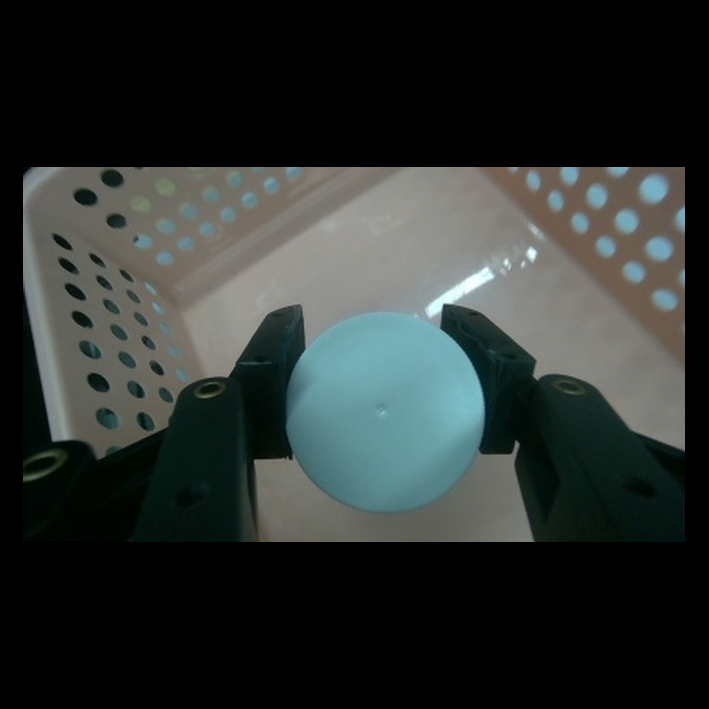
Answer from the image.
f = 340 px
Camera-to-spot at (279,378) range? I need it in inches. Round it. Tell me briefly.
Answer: The spot at (279,378) sits about 3 in away.
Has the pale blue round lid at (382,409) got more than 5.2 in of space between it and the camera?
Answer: no
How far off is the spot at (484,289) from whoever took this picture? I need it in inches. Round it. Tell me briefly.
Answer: Around 7 in.
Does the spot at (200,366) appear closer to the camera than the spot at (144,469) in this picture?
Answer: no
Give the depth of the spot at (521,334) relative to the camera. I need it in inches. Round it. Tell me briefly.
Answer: Roughly 6 in.
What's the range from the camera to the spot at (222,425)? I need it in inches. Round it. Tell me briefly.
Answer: 3 in, roughly.
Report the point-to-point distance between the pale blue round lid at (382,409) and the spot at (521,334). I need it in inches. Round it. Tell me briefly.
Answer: roughly 4 in
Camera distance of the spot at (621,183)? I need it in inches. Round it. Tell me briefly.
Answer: Its depth is about 5 in.
